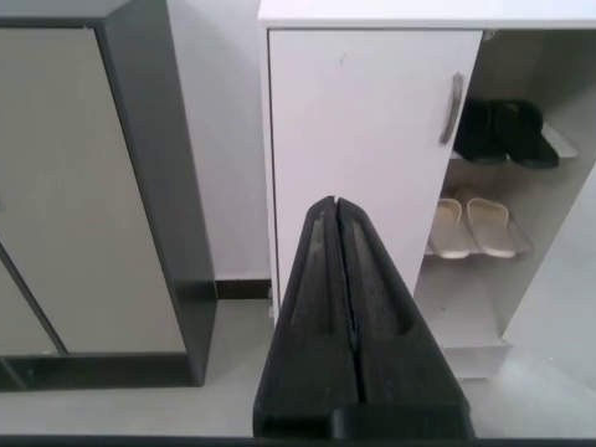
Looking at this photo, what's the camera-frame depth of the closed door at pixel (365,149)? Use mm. Approx. 478 millimetres.
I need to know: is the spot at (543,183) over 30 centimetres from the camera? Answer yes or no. Yes.
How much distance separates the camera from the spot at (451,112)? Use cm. Approx. 45.2 centimetres.
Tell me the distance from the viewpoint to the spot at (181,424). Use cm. Approx. 72.7 centimetres.
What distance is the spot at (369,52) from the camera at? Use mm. Approx. 413 millimetres.
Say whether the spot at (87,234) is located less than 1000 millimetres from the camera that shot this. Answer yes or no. Yes.
